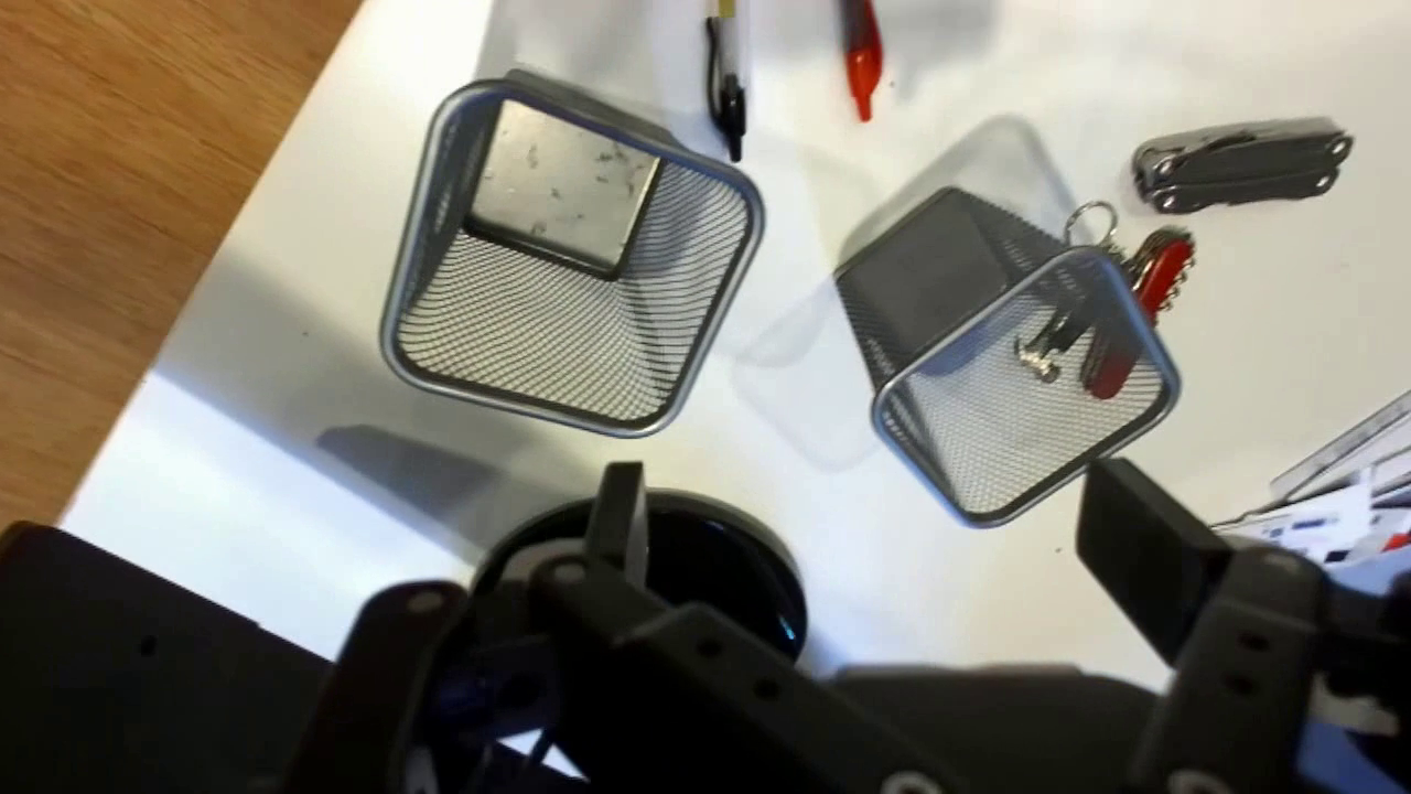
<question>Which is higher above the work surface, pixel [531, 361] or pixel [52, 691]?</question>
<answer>pixel [52, 691]</answer>
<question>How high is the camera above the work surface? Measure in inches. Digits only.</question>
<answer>13.3</answer>
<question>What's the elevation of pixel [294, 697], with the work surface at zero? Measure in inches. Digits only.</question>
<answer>5.3</answer>
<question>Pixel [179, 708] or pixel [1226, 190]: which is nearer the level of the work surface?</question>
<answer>pixel [1226, 190]</answer>
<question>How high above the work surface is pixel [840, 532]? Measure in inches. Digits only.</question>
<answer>0.0</answer>
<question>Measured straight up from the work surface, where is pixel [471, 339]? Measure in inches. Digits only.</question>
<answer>3.4</answer>
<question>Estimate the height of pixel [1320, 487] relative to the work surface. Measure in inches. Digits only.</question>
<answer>0.0</answer>
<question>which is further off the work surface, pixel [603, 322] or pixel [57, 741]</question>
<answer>pixel [57, 741]</answer>
